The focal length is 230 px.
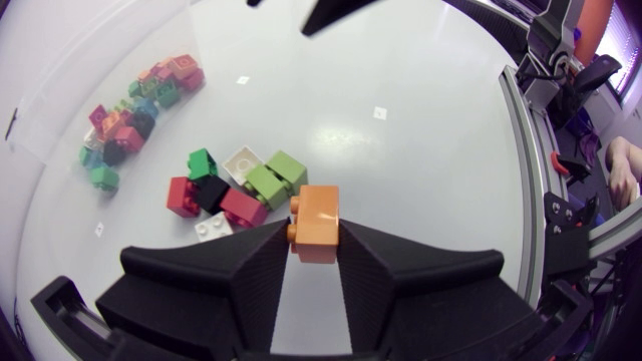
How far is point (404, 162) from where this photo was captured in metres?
0.23

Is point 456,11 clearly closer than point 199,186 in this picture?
No

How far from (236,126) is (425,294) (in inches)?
10.23

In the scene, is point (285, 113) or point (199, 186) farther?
point (285, 113)

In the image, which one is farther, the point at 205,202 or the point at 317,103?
the point at 317,103

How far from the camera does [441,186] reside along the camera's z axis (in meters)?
0.21

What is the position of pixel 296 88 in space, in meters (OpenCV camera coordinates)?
(-0.020, -0.099, 0.288)

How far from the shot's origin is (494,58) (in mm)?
355

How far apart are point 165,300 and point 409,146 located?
0.25 m

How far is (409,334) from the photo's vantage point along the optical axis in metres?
0.03

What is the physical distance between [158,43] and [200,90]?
4.33 inches

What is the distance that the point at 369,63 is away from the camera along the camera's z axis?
1.032ft

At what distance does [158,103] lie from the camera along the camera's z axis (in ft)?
0.79

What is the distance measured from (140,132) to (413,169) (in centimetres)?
33.2

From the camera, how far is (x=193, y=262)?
0.04 m

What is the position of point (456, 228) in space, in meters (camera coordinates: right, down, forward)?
(0.147, 0.065, 0.190)

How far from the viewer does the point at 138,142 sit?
9.23 inches

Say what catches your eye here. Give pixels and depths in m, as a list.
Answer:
- orange brick (318, 223): 0.105 m
